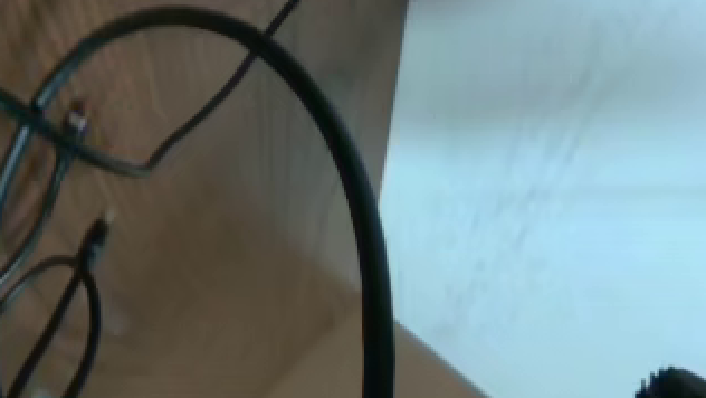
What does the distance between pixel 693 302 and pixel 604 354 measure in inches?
6.06

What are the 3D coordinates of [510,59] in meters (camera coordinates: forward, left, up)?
(0.514, -0.109, 0.098)

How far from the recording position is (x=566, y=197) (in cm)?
57.9

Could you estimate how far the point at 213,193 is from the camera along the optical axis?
49.1cm

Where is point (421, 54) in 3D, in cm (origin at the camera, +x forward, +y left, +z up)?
(57.7, -5.3, 11.5)

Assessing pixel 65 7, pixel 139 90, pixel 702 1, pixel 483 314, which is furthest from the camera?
pixel 483 314

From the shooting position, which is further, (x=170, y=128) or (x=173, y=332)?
(x=173, y=332)

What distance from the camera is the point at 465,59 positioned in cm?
54.6

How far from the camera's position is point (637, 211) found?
21.14 inches

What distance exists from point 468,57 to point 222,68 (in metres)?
0.214

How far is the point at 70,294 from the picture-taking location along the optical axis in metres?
0.428

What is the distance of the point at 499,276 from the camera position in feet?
2.415

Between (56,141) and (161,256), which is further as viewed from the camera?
(161,256)

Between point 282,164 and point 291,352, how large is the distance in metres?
0.430

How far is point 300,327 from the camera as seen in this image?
0.872m

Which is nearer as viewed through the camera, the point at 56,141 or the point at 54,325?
the point at 56,141

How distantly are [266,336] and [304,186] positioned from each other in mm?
253

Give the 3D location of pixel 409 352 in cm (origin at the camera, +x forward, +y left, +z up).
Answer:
(99.5, -7.4, -20.4)

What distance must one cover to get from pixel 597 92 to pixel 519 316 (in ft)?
1.106

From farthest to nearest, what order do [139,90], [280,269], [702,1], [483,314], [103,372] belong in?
1. [483,314]
2. [280,269]
3. [103,372]
4. [702,1]
5. [139,90]

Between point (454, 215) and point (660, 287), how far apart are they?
7.81 inches

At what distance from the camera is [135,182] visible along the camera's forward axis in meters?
0.407

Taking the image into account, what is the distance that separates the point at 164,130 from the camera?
0.398 meters
